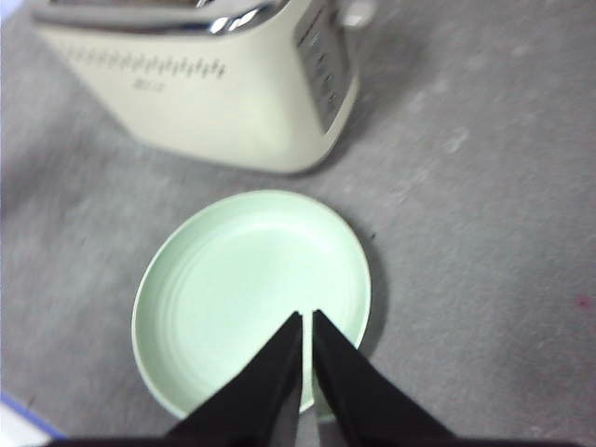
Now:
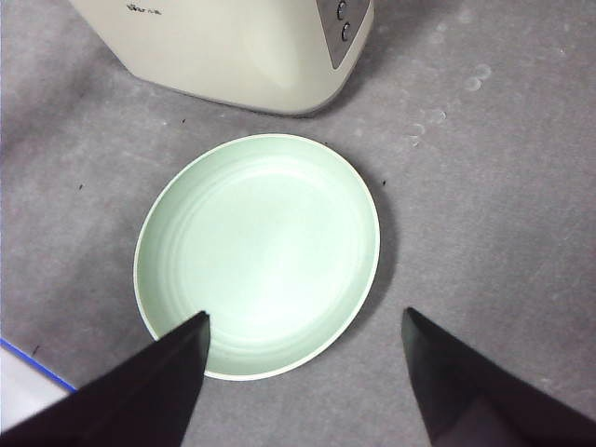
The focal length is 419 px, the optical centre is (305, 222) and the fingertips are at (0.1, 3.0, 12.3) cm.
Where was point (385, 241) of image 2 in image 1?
[376, 292]
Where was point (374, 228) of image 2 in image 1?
[365, 279]
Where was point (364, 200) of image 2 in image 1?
[355, 252]
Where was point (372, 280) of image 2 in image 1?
[363, 330]
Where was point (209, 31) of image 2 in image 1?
[209, 102]
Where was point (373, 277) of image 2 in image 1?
[365, 326]
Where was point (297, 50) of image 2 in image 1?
[289, 119]
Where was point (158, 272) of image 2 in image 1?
[156, 324]
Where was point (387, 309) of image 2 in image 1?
[380, 359]
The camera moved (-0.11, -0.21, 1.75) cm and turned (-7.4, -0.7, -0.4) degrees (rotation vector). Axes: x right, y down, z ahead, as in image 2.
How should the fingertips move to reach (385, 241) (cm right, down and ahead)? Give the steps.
Match in image 1: (376, 292)
Lens distortion: small
With the camera's turn undone = (376, 292) rotated by (7.4, 0.7, 0.4) degrees = (380, 238)
Parallax in x = 380 − 385 = -5 px, too small to triangulate
Depth by eye ≈ 32.6 cm
Right of the camera = (x − centre x) × depth / focal length = (385 − 305) × 32.6 / 419 = 6.2 cm
Down from the camera = (y − centre y) × depth / focal length = (241 − 222) × 32.6 / 419 = 1.5 cm
Offset = (right, down, depth) − fingertips = (6.2, 1.5, 32.6) − (0.1, 3.0, 12.3) = (6.1, -1.5, 20.3) cm
Between the fingers? no
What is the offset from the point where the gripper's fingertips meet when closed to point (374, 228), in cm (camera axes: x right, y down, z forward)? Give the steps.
Match in image 1: (365, 279)
Lens distortion: small
With the camera's turn undone = (365, 279) rotated by (7.4, 0.7, 0.4) degrees = (369, 225)
Parallax in x = 369 − 374 = -5 px, too small to triangulate
Depth by eye ≈ 30.7 cm
Right of the camera = (x − centre x) × depth / focal length = (374 − 305) × 30.7 / 419 = 5.1 cm
Down from the camera = (y − centre y) × depth / focal length = (228 − 222) × 30.7 / 419 = 0.4 cm
Offset = (right, down, depth) − fingertips = (5.1, 0.4, 30.7) − (0.1, 3.0, 12.3) = (5.0, -2.6, 18.4) cm
Between the fingers? no
